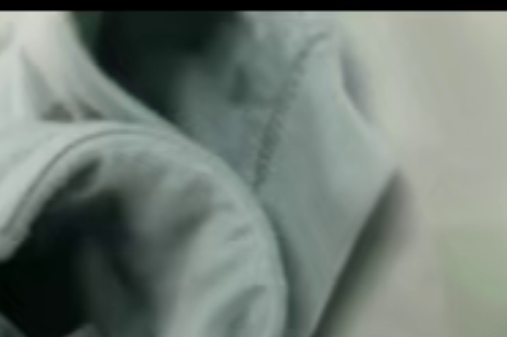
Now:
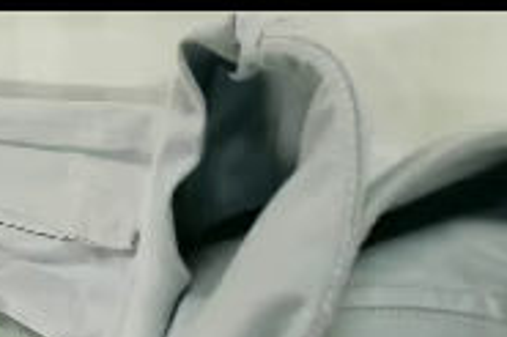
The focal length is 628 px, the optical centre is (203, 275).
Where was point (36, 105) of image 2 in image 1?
out of view
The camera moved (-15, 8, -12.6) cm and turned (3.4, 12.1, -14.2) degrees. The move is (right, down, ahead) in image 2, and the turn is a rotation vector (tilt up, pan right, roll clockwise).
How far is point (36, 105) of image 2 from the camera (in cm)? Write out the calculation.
Match in image 1: out of view, so can't triangulate
Depth ≈ 44.3 cm
